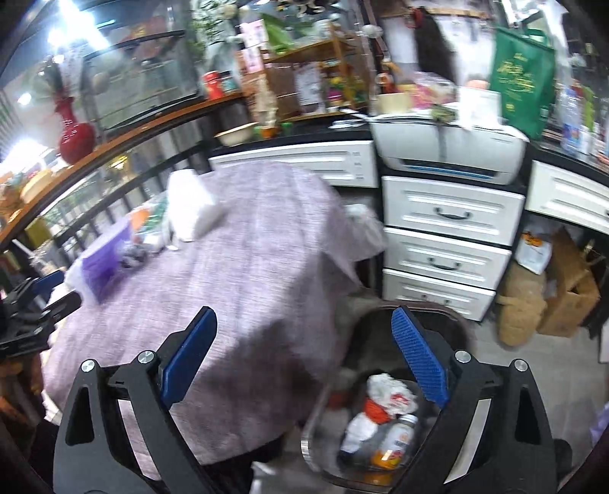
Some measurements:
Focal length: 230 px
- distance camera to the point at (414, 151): 51.4cm.
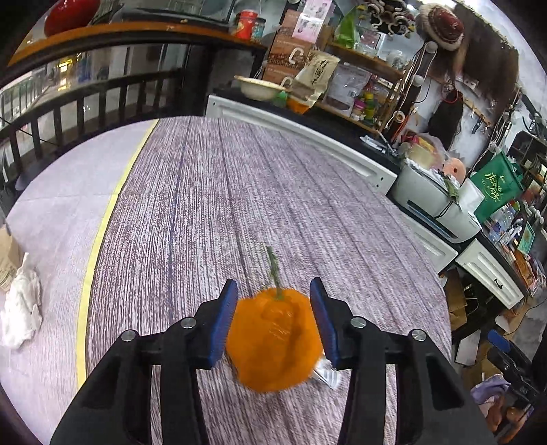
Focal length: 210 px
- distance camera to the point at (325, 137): 64.5cm.
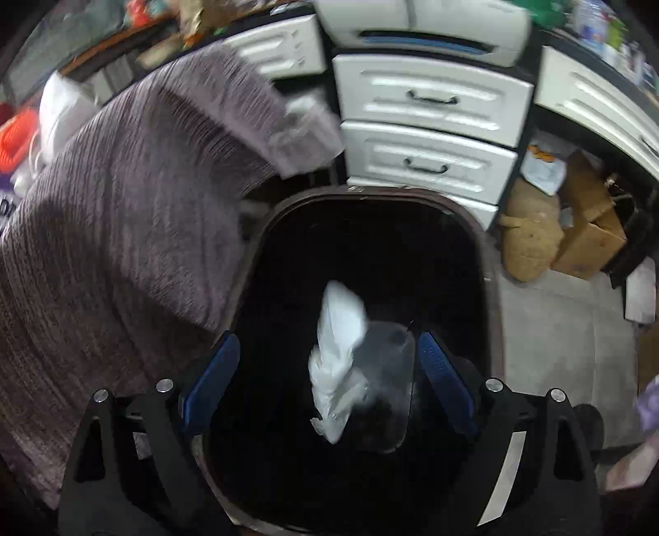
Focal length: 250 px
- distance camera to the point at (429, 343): 10.2cm.
